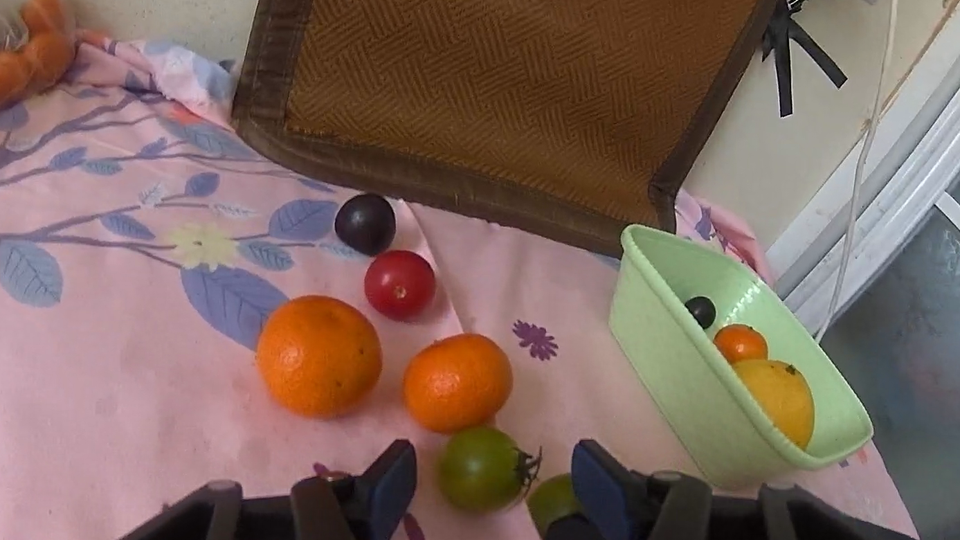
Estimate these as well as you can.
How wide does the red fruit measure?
roughly 29mm
